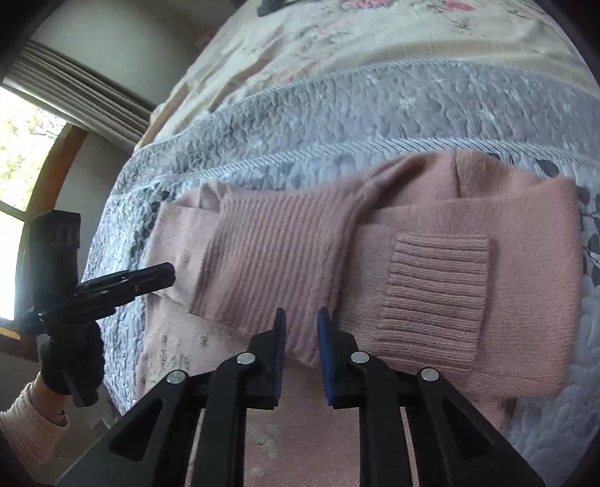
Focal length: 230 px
Can the camera see the bedspread right now? (Y/N)

Y

What's the distance between the spot at (460, 193) and the spot at (228, 211) in mm? Reply in plain English.

The Euclidean distance from the spot at (460, 193) to the spot at (228, 211) measures 238 millimetres.

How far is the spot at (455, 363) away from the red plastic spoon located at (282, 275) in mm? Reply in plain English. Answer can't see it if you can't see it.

can't see it

Tell me how far it is between the spot at (473, 132) and the spot at (184, 262). In mm, please. Reply in plain English.

distance from the spot at (473, 132) to the spot at (184, 262) is roughly 380 millimetres

